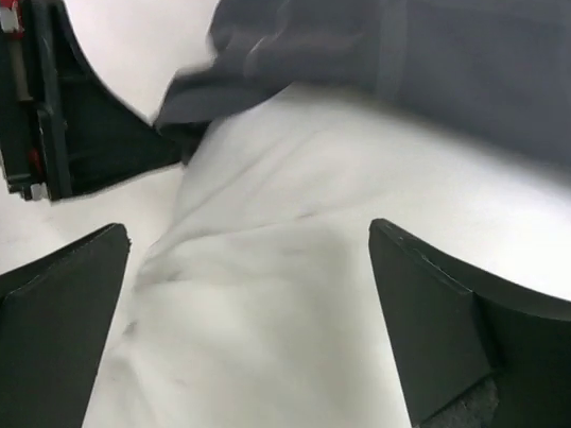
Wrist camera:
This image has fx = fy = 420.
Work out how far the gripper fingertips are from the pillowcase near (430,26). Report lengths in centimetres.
13.7

